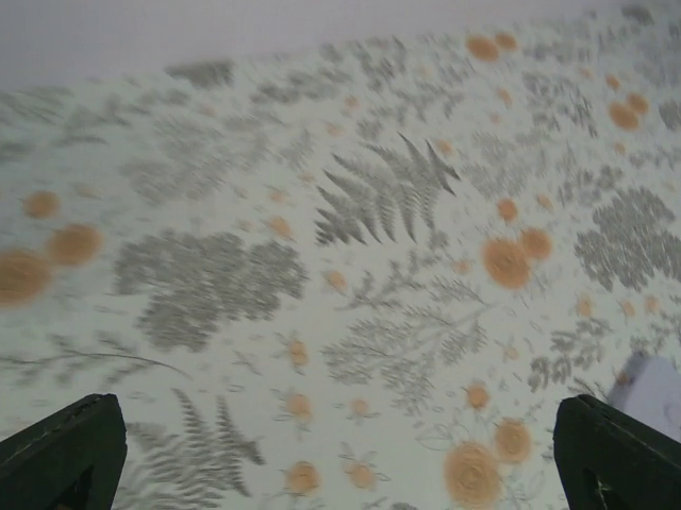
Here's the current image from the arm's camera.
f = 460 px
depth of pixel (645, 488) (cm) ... 6.8
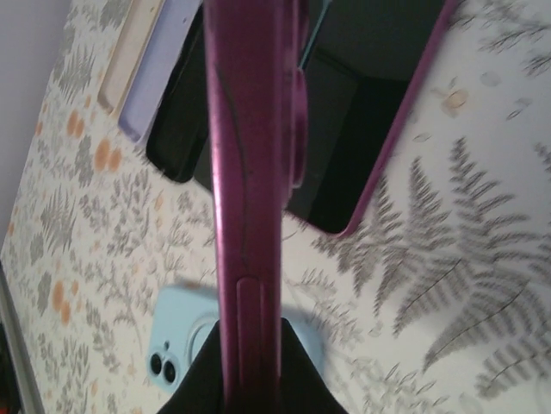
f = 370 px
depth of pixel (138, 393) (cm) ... 30.3
